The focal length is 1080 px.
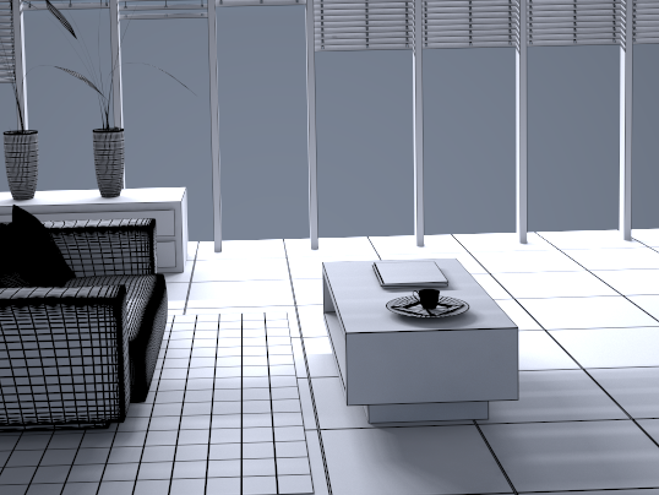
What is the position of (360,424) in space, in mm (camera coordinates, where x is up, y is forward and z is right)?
(-672, 4270, 117)

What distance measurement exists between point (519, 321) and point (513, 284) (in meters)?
0.77

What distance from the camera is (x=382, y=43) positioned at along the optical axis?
23.8 feet

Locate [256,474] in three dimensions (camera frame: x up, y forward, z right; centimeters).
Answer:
(-77, 382, -25)

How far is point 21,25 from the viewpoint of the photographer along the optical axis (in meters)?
6.97

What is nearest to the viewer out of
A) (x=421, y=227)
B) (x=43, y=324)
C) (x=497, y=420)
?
(x=43, y=324)

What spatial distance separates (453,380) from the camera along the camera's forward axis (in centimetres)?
417

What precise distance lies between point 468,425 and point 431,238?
3.54 meters

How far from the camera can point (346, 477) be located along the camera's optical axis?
3.80m

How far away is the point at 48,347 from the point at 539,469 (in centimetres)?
181

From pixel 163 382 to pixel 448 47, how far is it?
357 cm

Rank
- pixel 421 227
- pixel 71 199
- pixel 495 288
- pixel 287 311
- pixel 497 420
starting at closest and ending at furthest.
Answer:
pixel 497 420 → pixel 287 311 → pixel 495 288 → pixel 71 199 → pixel 421 227

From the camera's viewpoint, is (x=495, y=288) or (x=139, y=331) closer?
(x=139, y=331)

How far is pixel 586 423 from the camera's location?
4.27 meters

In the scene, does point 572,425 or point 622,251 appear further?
point 622,251

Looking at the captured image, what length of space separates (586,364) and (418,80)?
2845 mm

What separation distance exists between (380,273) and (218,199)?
2.61 metres

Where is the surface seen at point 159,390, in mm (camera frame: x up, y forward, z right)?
(-600, 4656, -722)

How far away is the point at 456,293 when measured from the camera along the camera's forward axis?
465cm

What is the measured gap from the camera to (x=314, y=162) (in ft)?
23.9

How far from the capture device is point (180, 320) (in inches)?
225

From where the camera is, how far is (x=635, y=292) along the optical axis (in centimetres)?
619

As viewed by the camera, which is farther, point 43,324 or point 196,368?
point 196,368
